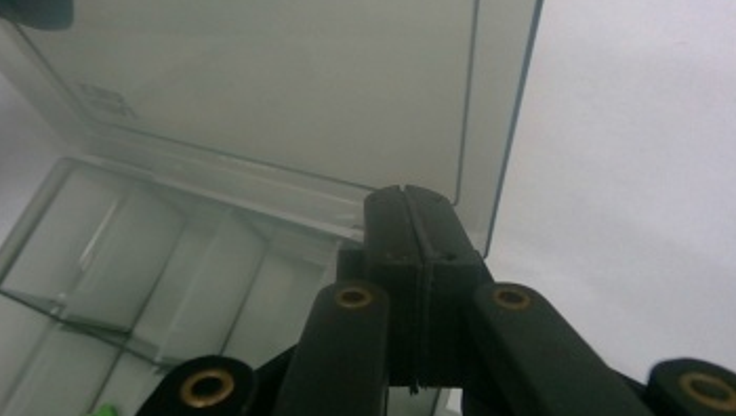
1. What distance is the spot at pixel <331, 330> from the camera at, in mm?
66
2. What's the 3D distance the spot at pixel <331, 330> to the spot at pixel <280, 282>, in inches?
5.8
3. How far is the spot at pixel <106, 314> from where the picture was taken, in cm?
21.6
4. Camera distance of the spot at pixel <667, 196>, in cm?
19.4
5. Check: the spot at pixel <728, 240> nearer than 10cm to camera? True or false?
False.
